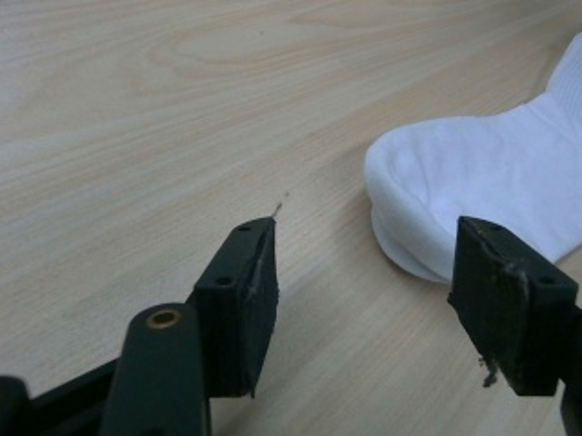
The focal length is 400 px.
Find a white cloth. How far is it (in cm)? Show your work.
Position in the image: (542, 168)
Edges: (495, 116), (565, 254)
Apparent size = √((565 - 495)² + (254 - 116)²) = 155 px
Real size ≈ 8.2 cm
Distance from the camera = focal length · real size / apparent size = 400 · 8.2 / 155 = 21.2 cm
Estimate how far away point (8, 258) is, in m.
0.116
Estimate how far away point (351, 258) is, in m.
0.152
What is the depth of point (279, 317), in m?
0.131
